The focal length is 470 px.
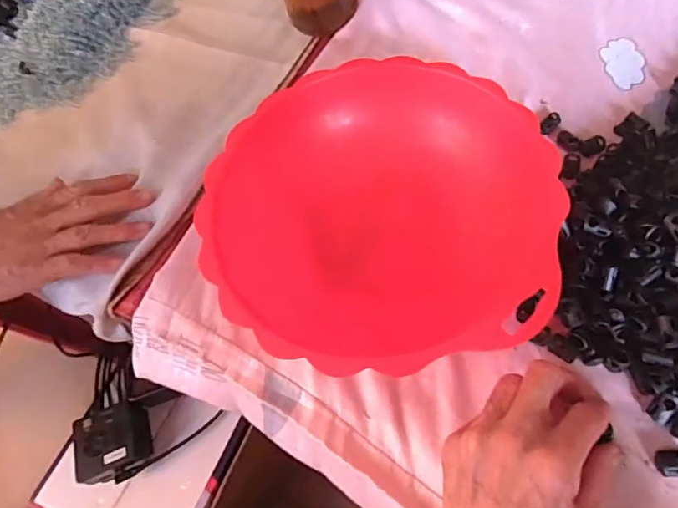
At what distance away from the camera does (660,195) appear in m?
0.305

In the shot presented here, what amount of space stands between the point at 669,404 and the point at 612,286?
0.077 m

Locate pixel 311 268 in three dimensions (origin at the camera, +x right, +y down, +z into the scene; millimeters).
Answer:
(-18, 9, 340)

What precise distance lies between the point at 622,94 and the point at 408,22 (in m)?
0.230

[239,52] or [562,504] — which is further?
[239,52]

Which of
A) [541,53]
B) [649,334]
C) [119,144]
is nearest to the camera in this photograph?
[649,334]

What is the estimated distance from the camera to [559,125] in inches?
15.50

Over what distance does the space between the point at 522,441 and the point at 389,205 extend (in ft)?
0.582

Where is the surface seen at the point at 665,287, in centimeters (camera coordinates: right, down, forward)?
(21.3, 2.2, 28.9)

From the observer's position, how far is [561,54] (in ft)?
1.398

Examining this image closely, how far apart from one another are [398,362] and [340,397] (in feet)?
0.253

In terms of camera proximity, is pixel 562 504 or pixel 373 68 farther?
pixel 373 68

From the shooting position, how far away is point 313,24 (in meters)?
0.500

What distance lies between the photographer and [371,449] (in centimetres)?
32.4

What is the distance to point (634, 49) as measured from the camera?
41.4cm

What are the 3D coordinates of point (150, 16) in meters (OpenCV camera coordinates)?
(-0.221, -0.285, 0.568)

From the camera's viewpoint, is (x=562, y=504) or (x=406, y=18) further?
(x=406, y=18)

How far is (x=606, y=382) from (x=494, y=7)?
39.0cm

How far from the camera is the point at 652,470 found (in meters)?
0.271

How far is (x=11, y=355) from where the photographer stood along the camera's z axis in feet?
3.182

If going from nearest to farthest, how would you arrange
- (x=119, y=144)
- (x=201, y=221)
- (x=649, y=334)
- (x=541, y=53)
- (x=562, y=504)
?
1. (x=562, y=504)
2. (x=649, y=334)
3. (x=201, y=221)
4. (x=541, y=53)
5. (x=119, y=144)

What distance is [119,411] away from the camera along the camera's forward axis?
666 millimetres

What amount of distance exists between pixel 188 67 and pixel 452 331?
1.350ft
